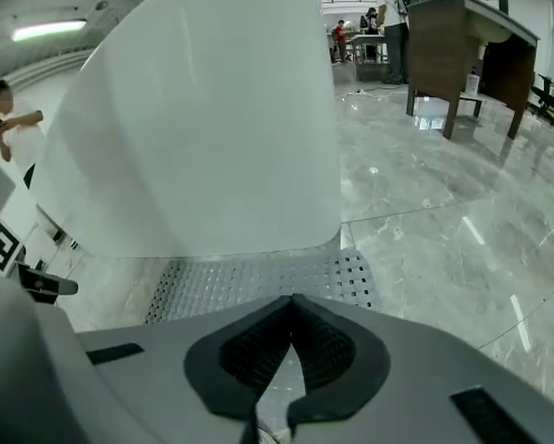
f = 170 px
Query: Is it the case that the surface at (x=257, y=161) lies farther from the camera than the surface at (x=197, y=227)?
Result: Nope
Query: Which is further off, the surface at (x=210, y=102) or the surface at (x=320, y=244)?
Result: The surface at (x=320, y=244)
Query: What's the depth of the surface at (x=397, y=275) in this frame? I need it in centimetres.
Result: 32.0 centimeters
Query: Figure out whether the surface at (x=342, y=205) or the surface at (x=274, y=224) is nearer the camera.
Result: The surface at (x=274, y=224)
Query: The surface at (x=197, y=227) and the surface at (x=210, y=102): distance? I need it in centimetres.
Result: 30.3 centimeters
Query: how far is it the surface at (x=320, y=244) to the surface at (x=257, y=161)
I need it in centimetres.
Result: 26.9 centimeters
